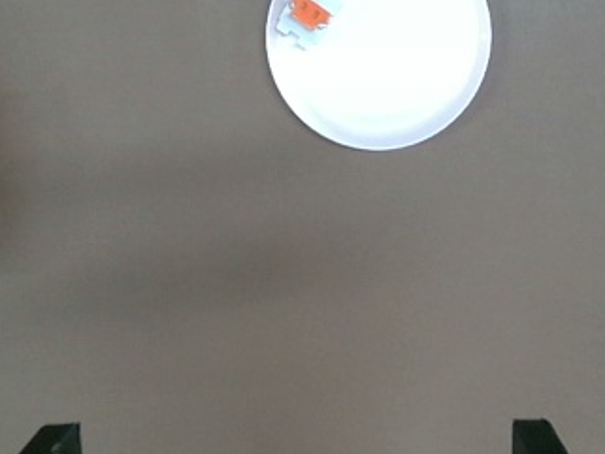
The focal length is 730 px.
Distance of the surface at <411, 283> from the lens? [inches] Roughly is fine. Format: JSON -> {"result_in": 26}
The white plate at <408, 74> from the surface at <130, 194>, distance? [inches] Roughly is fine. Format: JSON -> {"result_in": 10}
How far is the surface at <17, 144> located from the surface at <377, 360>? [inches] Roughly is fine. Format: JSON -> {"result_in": 15}
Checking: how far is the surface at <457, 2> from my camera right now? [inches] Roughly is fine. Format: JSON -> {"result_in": 23}
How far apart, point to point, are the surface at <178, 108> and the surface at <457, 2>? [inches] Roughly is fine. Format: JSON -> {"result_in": 10}
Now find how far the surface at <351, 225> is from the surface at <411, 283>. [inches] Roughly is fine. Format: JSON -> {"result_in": 3}
